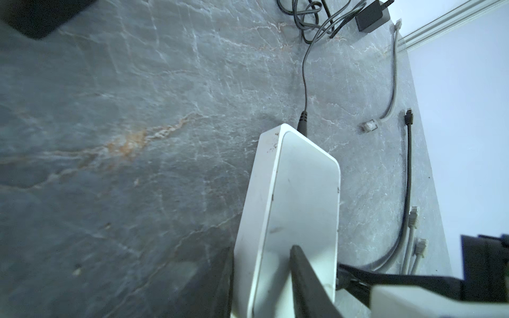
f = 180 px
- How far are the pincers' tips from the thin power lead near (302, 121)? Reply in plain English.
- About 4.2 in from the thin power lead near (302, 121).
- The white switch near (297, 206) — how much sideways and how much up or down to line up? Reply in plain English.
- Slide 1.0 in right and 0.6 in up.
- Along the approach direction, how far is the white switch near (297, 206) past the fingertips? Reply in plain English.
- The white switch near (297, 206) is 0.8 in ahead.
